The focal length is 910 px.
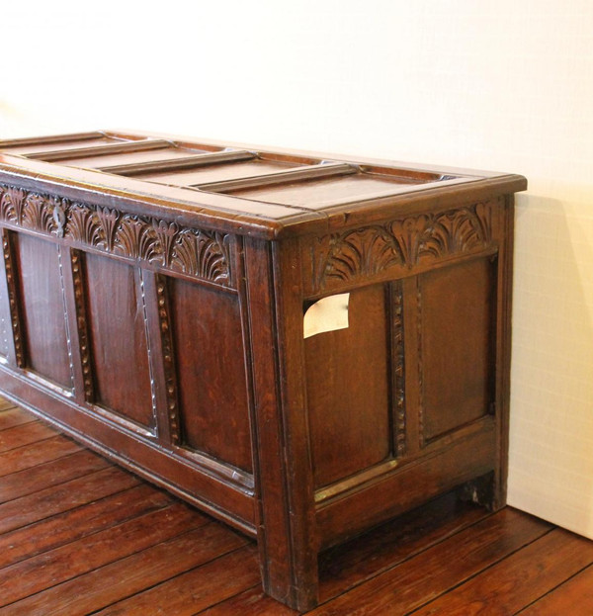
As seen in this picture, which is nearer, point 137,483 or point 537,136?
point 537,136

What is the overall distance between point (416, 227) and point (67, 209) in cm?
100

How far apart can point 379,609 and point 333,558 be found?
0.24 meters

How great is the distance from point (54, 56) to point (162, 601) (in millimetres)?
2797

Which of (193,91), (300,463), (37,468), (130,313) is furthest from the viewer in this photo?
(193,91)

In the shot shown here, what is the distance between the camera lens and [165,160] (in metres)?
2.73

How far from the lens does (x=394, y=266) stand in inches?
82.5

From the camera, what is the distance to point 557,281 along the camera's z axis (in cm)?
230

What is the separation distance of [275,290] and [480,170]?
2.60 ft

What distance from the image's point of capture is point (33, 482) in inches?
110

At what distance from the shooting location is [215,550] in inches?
93.6

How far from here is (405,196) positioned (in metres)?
2.05

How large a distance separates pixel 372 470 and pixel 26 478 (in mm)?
1192

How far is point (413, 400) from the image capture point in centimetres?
223

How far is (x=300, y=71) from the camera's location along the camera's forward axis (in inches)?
115

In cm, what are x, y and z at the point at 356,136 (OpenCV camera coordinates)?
(18, -52, 278)

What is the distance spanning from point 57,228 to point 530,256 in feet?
4.28

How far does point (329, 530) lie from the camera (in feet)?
6.94

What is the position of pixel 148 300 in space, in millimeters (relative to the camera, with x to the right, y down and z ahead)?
(-376, -20, 2324)

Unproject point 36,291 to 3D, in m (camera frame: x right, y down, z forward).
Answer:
(-0.81, -0.05, 2.82)

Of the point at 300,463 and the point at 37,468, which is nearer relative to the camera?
the point at 300,463

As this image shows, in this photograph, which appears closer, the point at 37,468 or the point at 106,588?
the point at 106,588

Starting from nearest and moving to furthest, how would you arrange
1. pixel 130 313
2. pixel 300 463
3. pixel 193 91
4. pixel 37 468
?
pixel 300 463, pixel 130 313, pixel 37 468, pixel 193 91
